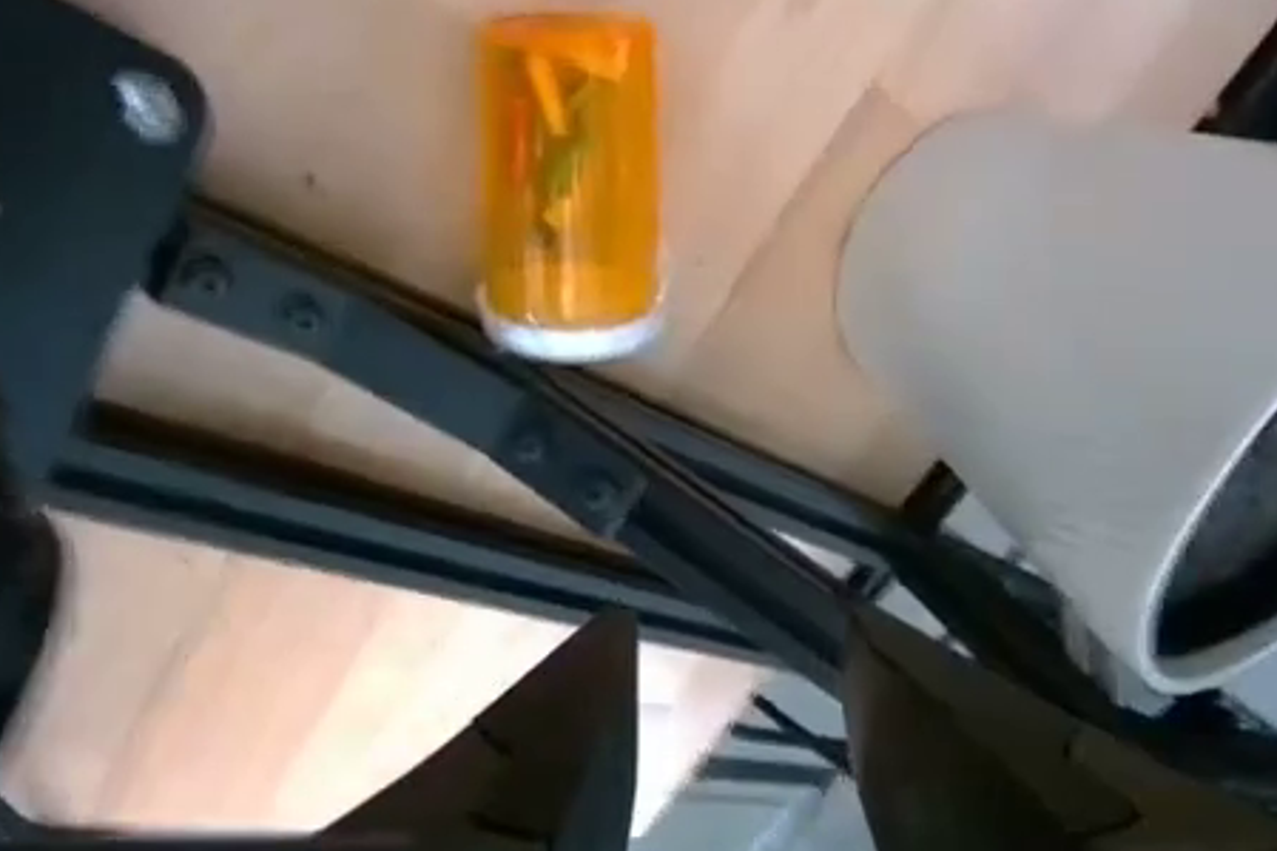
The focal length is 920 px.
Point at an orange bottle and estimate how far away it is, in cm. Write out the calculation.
Pixel: (567, 83)
Endpoints: (482, 187), (658, 187)
Size in the image = 658 - 482 = 176 px
Physical size ≈ 4.0 cm
Distance from the camera = focal length * physical size / size in the image = 920 * 4.0 / 176 = 20.9 cm
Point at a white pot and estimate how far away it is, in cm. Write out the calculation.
Pixel: (1110, 280)
Endpoints: (1143, 673), (1206, 139)
Size in the image = sqrt((1206 - 1143)^2 + (673 - 139)^2) = 538 px
Physical size ≈ 13.2 cm
Distance from the camera = focal length * physical size / size in the image = 920 * 13.2 / 538 = 22.6 cm
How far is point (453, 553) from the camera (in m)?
0.261
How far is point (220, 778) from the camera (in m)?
0.285
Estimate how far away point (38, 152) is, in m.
0.155
